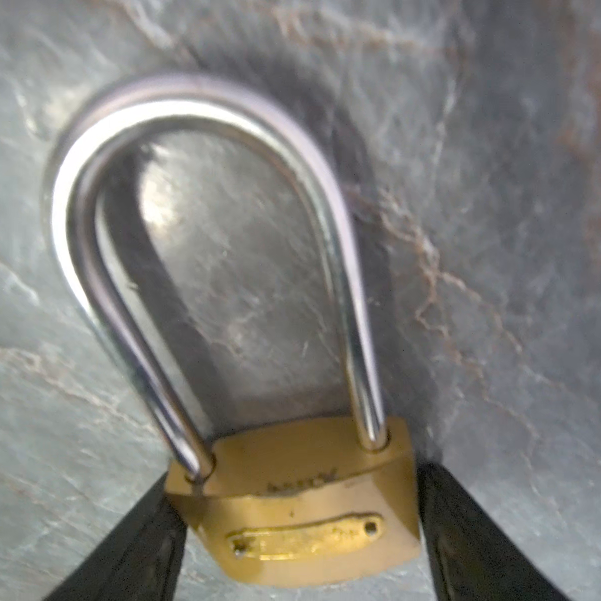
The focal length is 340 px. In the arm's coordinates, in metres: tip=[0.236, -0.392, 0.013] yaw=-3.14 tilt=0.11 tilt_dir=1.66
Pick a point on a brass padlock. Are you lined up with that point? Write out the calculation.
Brass padlock: pixel (305, 510)
Where the gripper would land: (294, 491)
Gap right in the picture ≈ 0.002 m
Gap up in the picture ≈ 0.017 m, after correcting for the viewing angle (in raw pixels, the point is below the landing spot)
Picture right, in the arm's axes = (cos(yaw), sin(yaw)) = (cos(-3.14), sin(-3.14)) = (-1.000, -0.002)
Picture up, in the arm's axes = (-sin(yaw), cos(yaw)) = (0.002, -1.000)
Move = gap right · picture right + gap up · picture up = 0.002 · (-1.000, -0.002) + 0.017 · (0.002, -1.000) = (-0.002, -0.017) m
Goal = tip + move = (0.236, -0.392) + (-0.002, -0.017) = (0.234, -0.409) m
Length of the move = √((-0.002)² + (-0.017)²) = 0.017 m
Lined up (within 0.02 m)? 0.017 < 0.02, so yes
